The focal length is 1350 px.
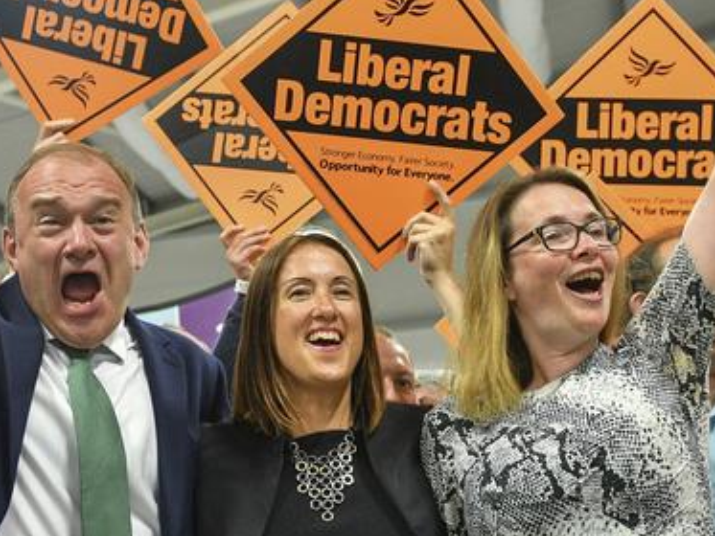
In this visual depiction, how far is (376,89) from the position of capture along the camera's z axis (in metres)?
2.81

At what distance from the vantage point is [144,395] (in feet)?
7.42

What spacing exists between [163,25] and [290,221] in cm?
66

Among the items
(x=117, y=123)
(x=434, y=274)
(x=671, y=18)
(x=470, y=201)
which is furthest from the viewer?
(x=470, y=201)

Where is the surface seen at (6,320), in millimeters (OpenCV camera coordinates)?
(-573, 86, 2191)

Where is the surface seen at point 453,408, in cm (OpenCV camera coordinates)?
(16, 23, 227)

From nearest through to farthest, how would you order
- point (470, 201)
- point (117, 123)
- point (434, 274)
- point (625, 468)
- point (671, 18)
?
point (625, 468), point (434, 274), point (671, 18), point (117, 123), point (470, 201)

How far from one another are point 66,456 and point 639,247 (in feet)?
4.22

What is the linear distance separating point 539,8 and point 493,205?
6436 millimetres

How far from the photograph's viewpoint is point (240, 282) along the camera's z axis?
3092 mm

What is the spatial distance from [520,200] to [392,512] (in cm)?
56

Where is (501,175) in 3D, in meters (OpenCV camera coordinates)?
(1.34, -0.87, 12.66)

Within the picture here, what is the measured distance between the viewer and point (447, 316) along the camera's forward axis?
104 inches

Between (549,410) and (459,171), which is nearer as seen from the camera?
(549,410)

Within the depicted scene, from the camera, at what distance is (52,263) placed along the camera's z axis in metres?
2.24

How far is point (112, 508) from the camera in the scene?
2039mm

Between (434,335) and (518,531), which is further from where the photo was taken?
(434,335)

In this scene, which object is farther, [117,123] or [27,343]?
[117,123]

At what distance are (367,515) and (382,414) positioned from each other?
230 mm

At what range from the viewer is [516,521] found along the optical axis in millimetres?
2030

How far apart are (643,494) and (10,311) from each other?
1.06 meters

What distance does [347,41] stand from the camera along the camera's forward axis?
111 inches

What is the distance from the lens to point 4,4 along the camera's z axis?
3.06 m
